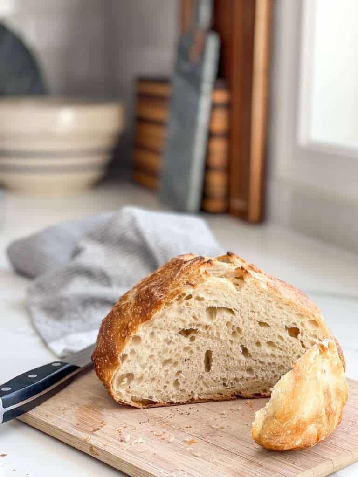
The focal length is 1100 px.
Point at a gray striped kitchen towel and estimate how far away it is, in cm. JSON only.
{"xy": [99, 266], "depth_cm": 122.7}
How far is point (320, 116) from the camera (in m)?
1.55
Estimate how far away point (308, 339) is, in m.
0.96
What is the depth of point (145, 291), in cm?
96.5
